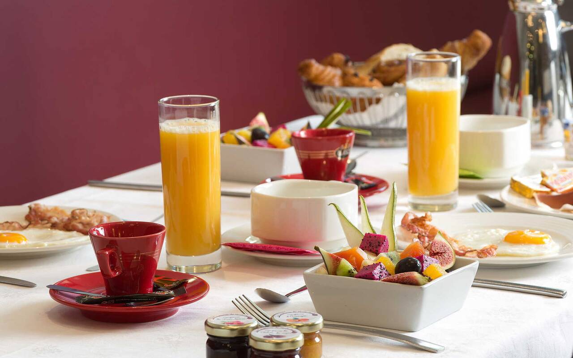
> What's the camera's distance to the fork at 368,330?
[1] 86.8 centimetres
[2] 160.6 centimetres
1
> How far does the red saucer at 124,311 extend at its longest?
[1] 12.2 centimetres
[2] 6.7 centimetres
1
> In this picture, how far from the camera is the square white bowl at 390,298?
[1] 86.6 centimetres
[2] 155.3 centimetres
1
